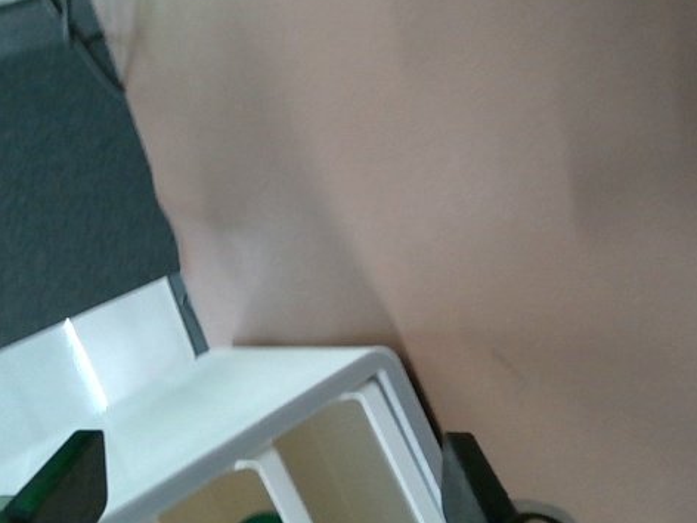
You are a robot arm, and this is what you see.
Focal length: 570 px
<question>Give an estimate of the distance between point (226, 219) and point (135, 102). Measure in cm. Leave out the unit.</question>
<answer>19.4</answer>
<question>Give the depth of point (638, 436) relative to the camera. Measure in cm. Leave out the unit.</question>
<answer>20.7</answer>
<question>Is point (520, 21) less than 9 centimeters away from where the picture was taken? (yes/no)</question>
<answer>No</answer>
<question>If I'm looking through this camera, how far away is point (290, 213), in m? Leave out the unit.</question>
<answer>0.369</answer>
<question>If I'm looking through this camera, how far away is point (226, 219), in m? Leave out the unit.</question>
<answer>0.475</answer>
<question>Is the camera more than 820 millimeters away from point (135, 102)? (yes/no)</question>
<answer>No</answer>
